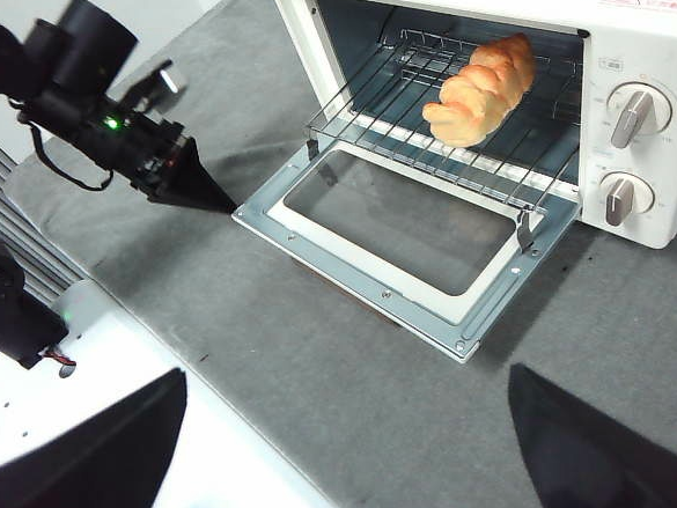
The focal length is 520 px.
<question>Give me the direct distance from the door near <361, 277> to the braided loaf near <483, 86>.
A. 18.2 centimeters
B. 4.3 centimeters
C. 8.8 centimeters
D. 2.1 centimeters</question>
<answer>A.</answer>
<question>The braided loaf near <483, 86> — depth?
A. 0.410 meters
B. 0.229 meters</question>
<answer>A.</answer>
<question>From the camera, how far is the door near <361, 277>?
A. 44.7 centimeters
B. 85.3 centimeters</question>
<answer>A.</answer>
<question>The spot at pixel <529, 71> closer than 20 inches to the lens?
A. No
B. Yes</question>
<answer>B.</answer>
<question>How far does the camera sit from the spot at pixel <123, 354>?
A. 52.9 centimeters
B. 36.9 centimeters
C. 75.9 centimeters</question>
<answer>A.</answer>
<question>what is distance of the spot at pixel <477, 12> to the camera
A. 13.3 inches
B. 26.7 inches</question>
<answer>A.</answer>
